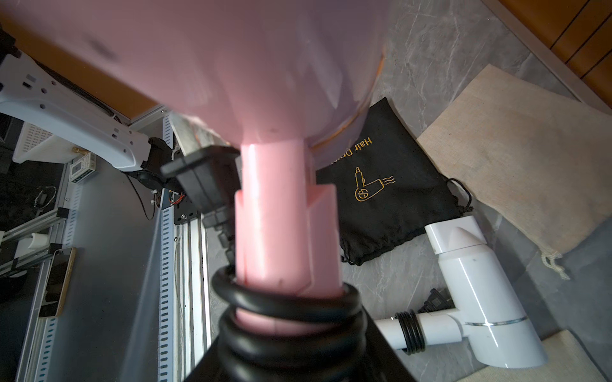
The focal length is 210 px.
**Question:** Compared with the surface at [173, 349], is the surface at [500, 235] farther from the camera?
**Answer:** No.

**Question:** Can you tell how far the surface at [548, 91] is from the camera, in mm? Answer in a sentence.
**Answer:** I'd estimate 344 mm.

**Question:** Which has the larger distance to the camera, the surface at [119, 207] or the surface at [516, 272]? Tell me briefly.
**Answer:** The surface at [119, 207], by depth.

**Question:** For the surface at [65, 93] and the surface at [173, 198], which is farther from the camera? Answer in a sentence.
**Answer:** That would be the surface at [173, 198].

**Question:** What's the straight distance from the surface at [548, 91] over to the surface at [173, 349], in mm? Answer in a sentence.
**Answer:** The distance is about 794 mm.

